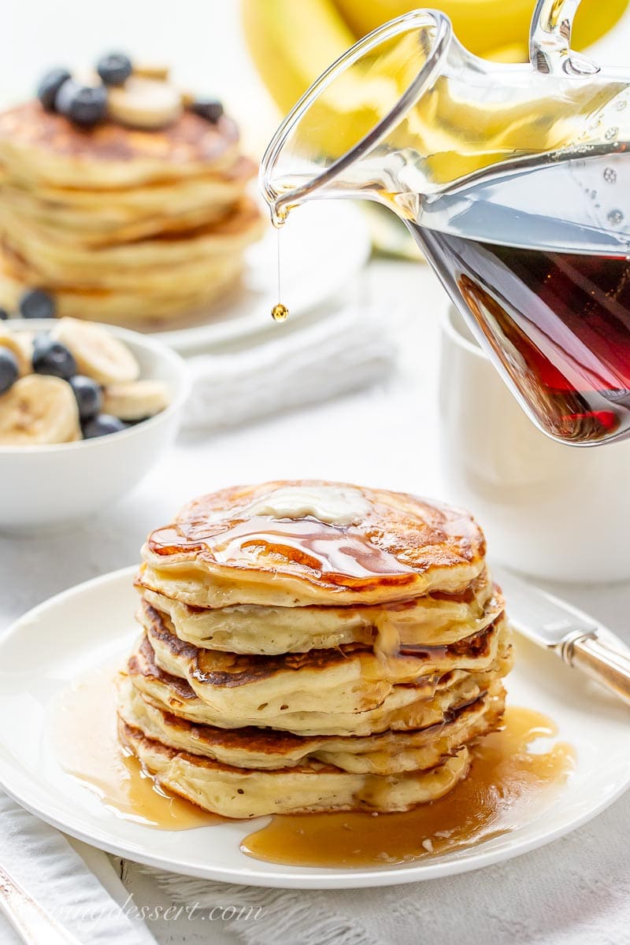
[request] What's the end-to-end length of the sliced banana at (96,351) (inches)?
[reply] approx. 1.4 inches
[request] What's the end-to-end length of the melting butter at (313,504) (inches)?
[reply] approx. 1.3 inches
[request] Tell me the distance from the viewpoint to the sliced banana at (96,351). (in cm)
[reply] approx. 63.3 centimeters
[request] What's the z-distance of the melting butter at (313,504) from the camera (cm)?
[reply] approx. 48.2 centimeters
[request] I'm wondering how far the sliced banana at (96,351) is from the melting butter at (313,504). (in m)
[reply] approx. 0.179 meters
